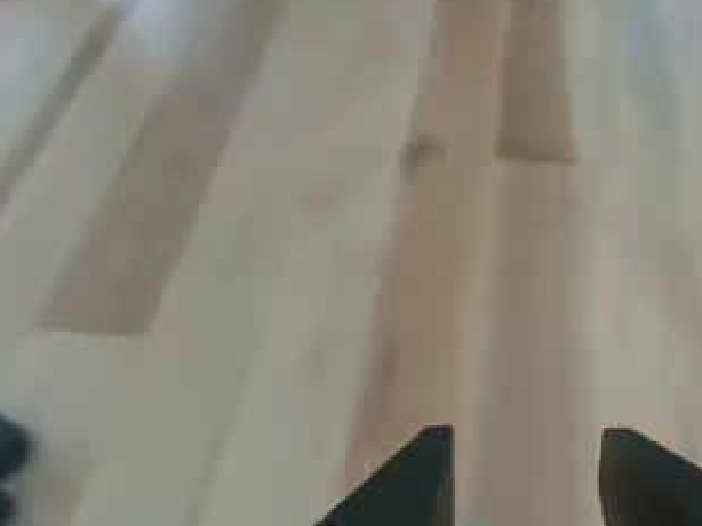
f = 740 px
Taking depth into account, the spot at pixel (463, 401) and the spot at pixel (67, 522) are 14 cm apart.
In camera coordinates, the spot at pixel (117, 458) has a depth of 27 cm.
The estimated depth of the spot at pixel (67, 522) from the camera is 25 cm.
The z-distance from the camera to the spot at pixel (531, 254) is 31 cm.
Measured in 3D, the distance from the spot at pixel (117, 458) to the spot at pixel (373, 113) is 21 cm.
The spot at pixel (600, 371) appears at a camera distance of 27 cm.
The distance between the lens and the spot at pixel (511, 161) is 35 cm.
